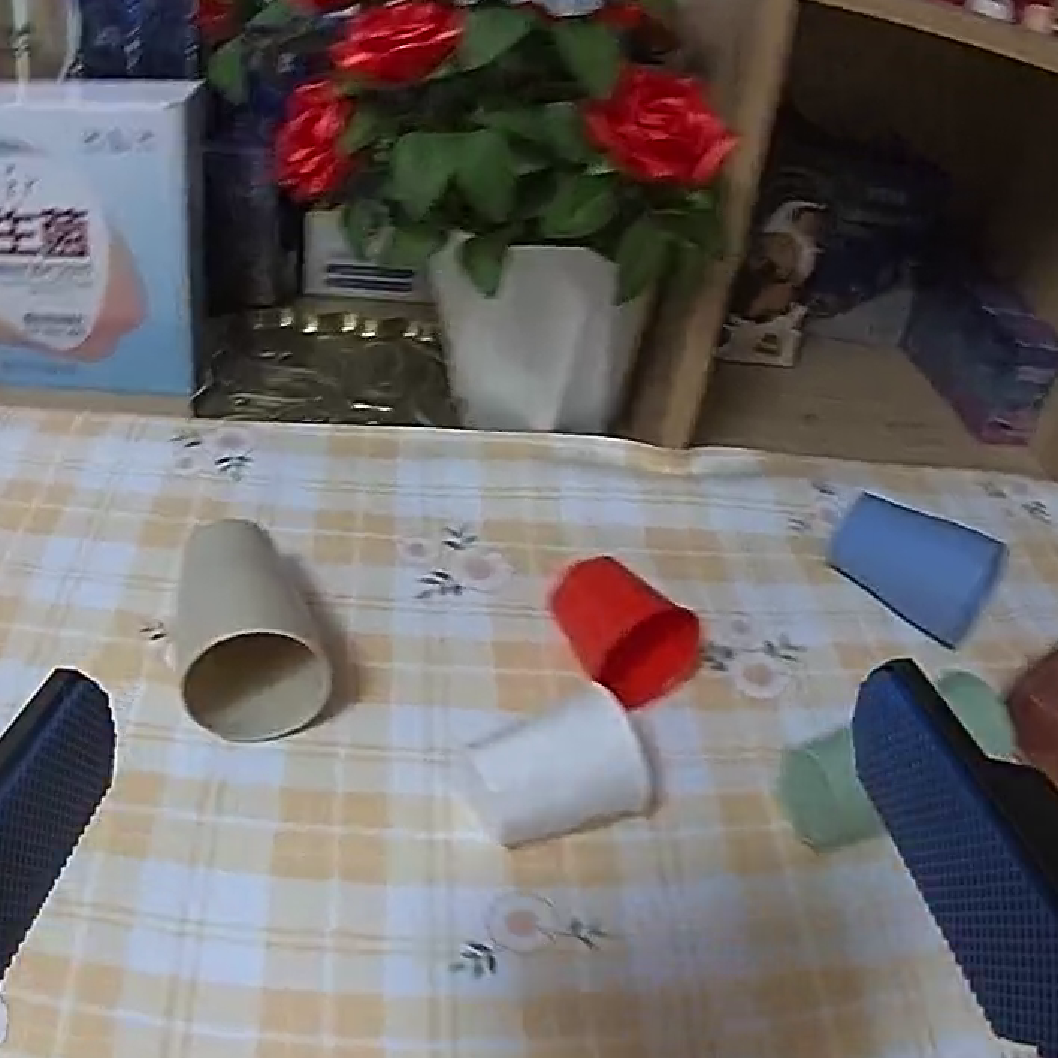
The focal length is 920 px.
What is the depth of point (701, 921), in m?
0.356
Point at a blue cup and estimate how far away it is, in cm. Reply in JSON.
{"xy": [928, 571], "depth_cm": 51.1}
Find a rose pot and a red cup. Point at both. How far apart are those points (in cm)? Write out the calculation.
Rose pot: pixel (538, 354), depth: about 61.3 cm
Red cup: pixel (588, 604), depth: about 46.4 cm
Offset across the image: about 13.7 cm
Depth offset = 61.3 - 46.4 = 14.9 cm
Distance = sqrt(offset across the image^2 + depth offset^2) = sqrt(13.7^2 + 14.9^2) = 20.2 cm
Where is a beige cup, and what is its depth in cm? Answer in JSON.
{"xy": [256, 679], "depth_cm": 44.2}
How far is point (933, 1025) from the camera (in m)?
0.305
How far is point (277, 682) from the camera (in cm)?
44.2
